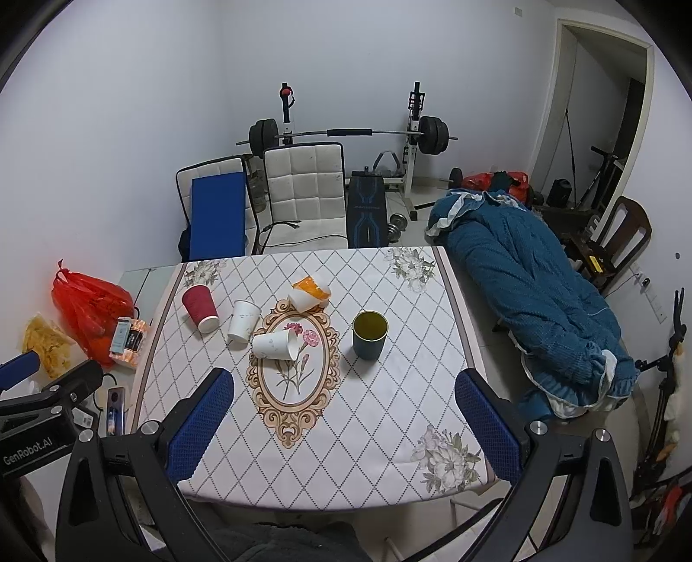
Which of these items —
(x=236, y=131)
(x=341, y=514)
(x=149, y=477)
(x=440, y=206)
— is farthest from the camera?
(x=236, y=131)

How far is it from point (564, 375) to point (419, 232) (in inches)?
58.34

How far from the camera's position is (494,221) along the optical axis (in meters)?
1.46

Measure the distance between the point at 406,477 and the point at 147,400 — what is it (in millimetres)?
637

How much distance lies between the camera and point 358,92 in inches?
67.26

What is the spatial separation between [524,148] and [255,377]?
3.09 meters

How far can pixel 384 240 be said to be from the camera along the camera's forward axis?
1.76 metres

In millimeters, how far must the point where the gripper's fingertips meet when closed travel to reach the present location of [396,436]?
444

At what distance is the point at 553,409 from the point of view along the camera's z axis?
2.652 ft

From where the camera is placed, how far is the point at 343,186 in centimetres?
128.9

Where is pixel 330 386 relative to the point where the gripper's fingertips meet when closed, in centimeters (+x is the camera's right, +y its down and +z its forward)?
(-3.0, 16.3, 42.5)

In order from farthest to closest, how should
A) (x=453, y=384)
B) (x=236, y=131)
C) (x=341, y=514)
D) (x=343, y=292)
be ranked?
1. (x=236, y=131)
2. (x=341, y=514)
3. (x=343, y=292)
4. (x=453, y=384)

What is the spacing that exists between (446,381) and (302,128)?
7.206 feet

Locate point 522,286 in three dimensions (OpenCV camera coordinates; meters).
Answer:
(0.897, -0.037, 1.124)

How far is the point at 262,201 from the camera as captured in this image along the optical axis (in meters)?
2.21

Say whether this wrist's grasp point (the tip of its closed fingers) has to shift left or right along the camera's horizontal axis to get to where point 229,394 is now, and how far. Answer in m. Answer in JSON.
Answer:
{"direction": "left", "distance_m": 0.051}

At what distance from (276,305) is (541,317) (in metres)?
1.13

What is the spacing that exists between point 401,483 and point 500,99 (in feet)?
9.24

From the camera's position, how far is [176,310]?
0.68 m

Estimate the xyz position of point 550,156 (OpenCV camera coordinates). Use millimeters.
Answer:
(2283, -1518, 1983)

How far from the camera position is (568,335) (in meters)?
0.86

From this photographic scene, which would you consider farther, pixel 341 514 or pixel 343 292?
pixel 341 514

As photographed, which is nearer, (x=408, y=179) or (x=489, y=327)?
(x=489, y=327)

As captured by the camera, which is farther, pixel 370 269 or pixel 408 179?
pixel 408 179

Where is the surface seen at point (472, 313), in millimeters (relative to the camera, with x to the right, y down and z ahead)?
(789, 117, 1505)

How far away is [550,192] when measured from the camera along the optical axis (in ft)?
7.51

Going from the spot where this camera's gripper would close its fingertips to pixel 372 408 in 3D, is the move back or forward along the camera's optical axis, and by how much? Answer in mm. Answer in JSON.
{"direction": "forward", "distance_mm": 390}
